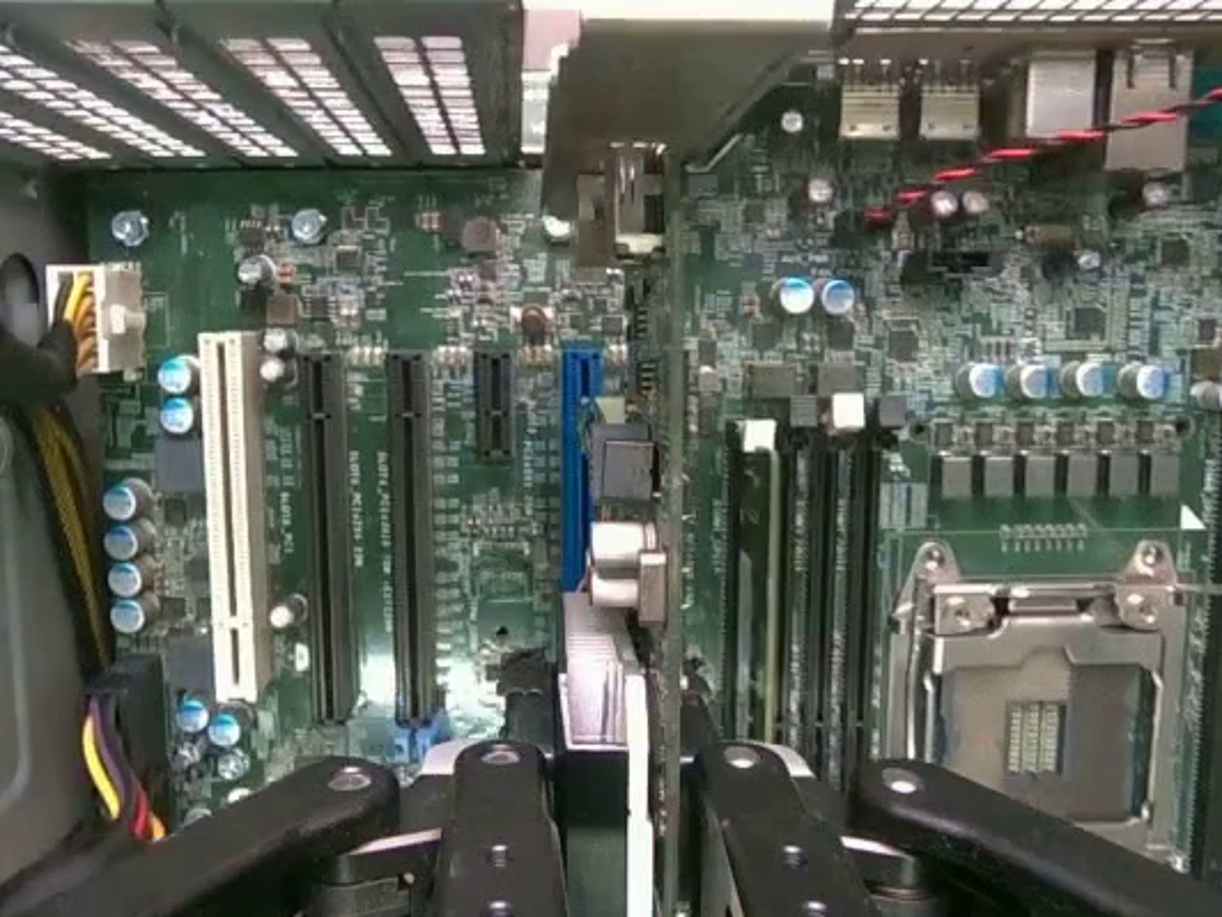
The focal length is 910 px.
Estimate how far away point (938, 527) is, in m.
0.223
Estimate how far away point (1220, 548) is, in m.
0.224
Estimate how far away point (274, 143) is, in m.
0.184
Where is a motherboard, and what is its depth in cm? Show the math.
Location: (947, 396)
Edge pixels: (107, 428), (1217, 479)
Size in the image = √((1217 − 107)² + (479 − 428)²) = 1111 px
Actual size ≈ 27.3 cm
Distance from the camera = focal length × actual size ÷ size in the image = 910 × 27.3 ÷ 1111 = 22.4 cm
